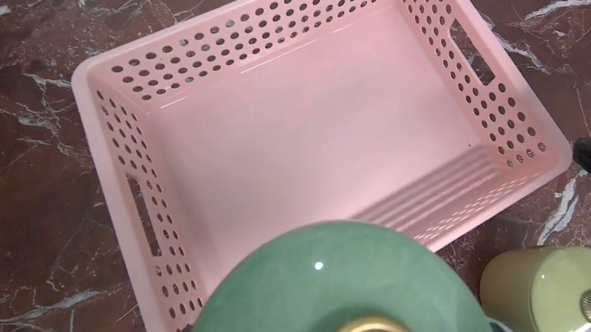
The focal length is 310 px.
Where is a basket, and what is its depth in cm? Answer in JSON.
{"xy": [310, 106], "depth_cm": 34.4}
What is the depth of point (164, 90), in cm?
31.9
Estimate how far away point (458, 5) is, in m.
0.294
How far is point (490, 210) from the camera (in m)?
0.241
